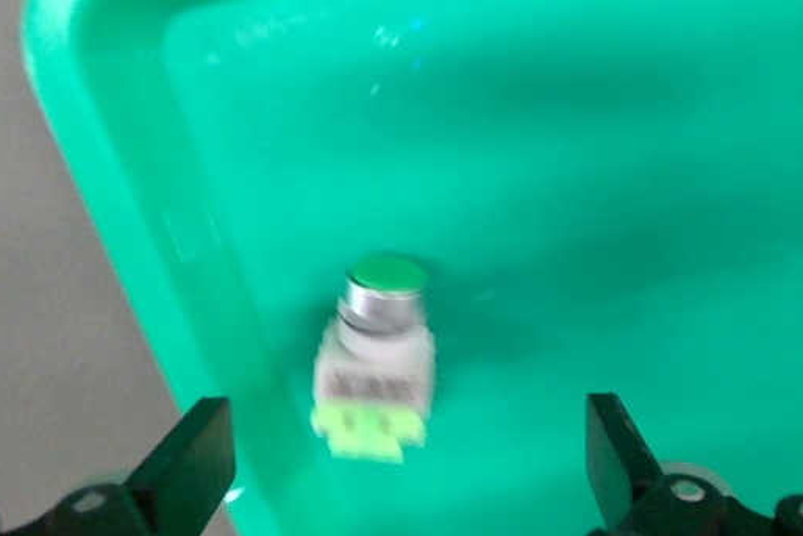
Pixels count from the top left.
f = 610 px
Does the end effector need a leftward or rightward shift to align with the green tray at <610, 74>?
right
My camera shows the green tray at <610, 74>; should I move up or down in this frame to point straight at it?
up
depth of the green tray at <610, 74>
approx. 19 centimeters
